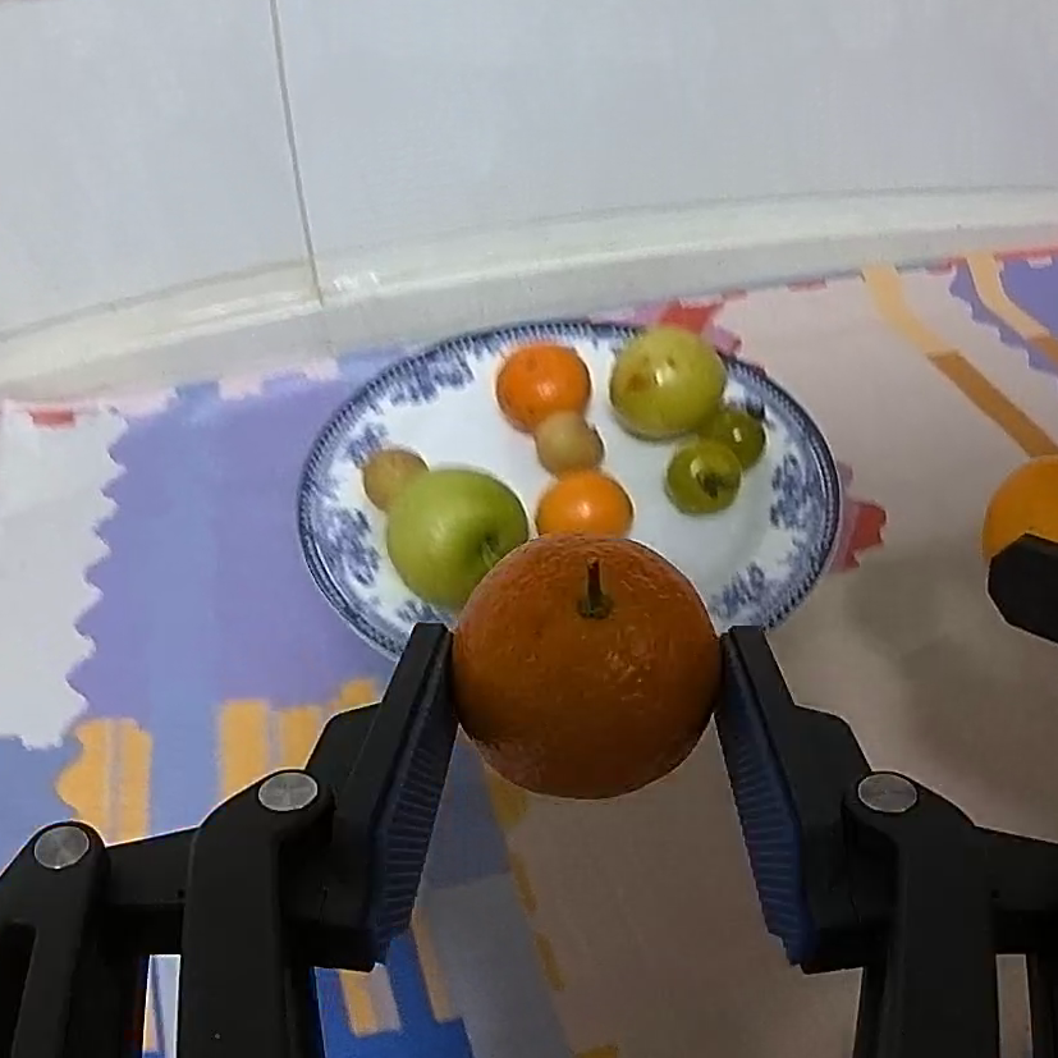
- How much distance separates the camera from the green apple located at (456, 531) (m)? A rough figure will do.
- about 0.25m
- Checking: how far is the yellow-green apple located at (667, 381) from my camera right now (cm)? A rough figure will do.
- about 32cm
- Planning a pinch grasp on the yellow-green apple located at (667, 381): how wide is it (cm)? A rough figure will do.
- about 5cm
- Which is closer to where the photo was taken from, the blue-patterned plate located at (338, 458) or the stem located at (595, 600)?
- the stem
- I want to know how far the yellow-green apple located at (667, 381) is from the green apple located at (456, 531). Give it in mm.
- about 115mm
